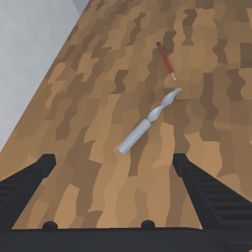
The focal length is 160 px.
What's the z-distance of the pencil @ (x=166, y=60) from the camera? Tell me briefly.

10.5 inches from the camera.

What's the distance to the spot at (x=77, y=118) from the camera position? Tell me briefly.

Maybe 10.2 inches.

Which has more distance from the camera: the spot at (x=235, y=164) or the spot at (x=45, y=107)? Tell me briefly.

The spot at (x=45, y=107).

What's the distance to the spot at (x=82, y=97) from the camera position? Tell me briefly.

Roughly 10.9 inches.

How far away does the spot at (x=186, y=151) sit from the point where this was shot? Tell me briefly.

It's roughly 7.7 inches from the lens.

